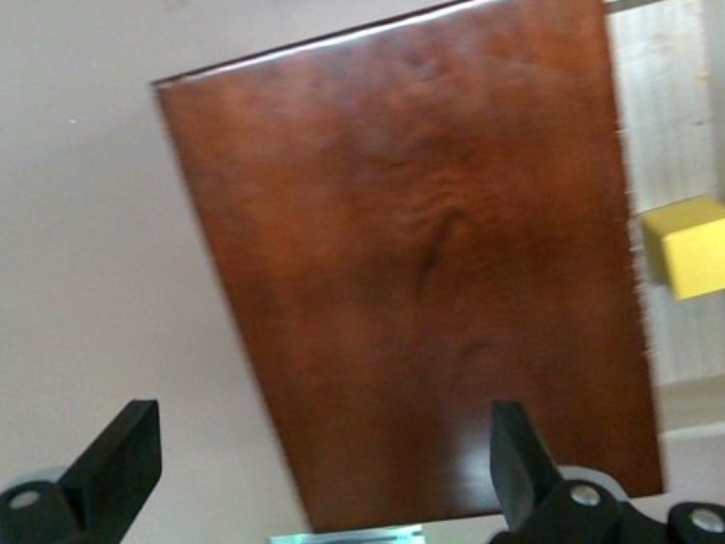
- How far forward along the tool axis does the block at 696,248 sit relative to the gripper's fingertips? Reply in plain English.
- Something like 20.4 cm.
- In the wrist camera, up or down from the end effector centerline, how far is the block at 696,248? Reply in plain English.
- That's 1.4 cm up, gripper frame.
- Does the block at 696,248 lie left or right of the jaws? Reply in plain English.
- Right!
